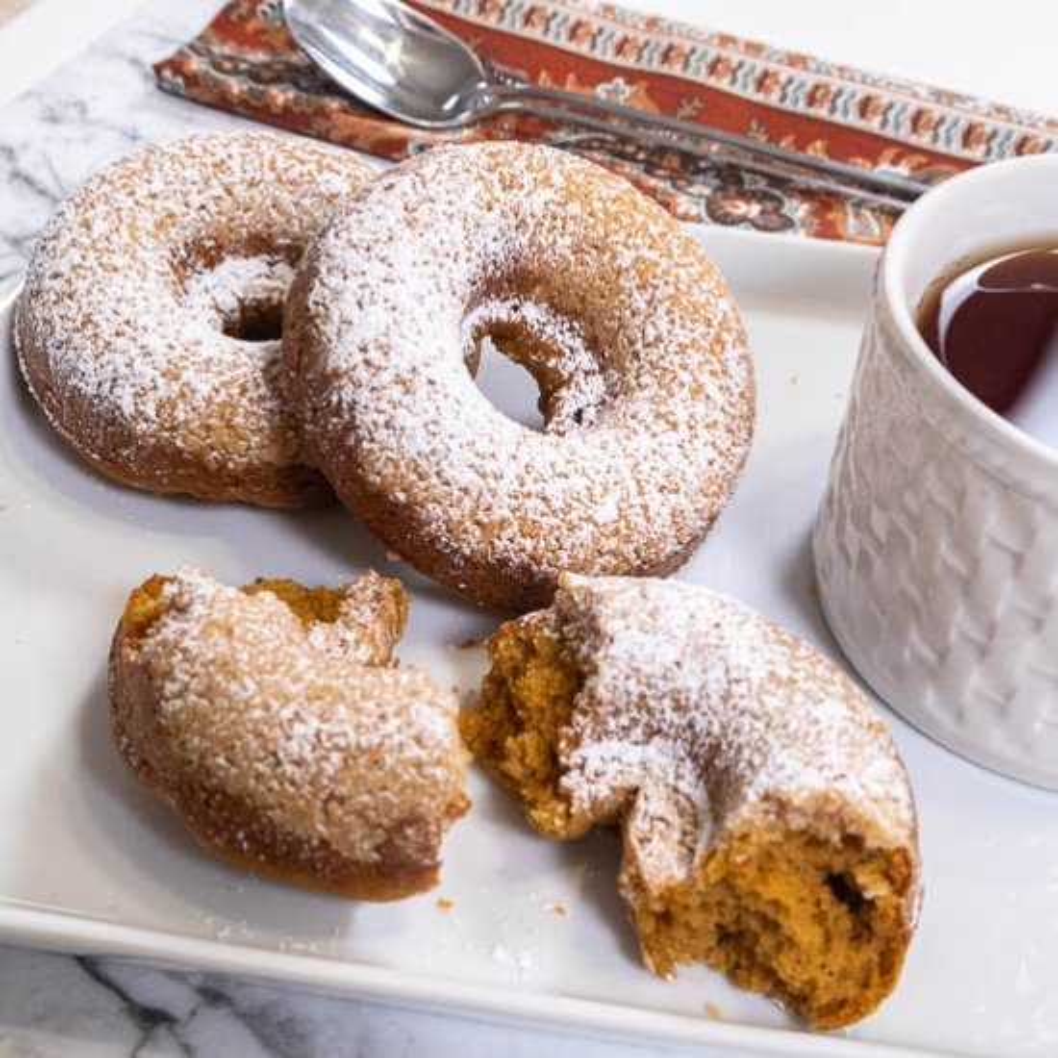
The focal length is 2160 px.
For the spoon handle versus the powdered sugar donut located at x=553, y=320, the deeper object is the spoon handle.
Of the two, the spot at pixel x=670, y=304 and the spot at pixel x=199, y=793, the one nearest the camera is the spot at pixel x=199, y=793.
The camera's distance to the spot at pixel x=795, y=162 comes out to 47.4 centimeters.
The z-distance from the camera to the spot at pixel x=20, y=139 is 47.2 centimeters.
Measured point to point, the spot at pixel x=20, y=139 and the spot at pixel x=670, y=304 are 17.6 centimeters apart.
